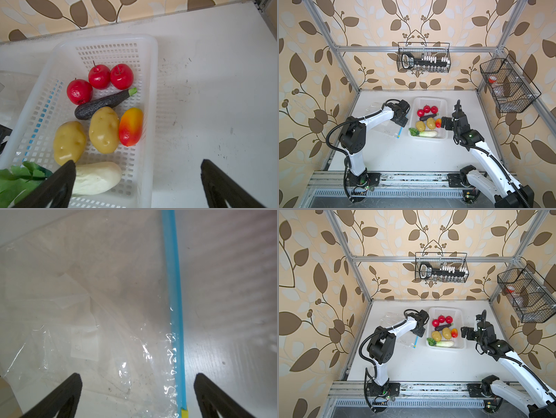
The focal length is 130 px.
The distance from the fingertips to the white basket @ x=150, y=84 is 15.2 cm.
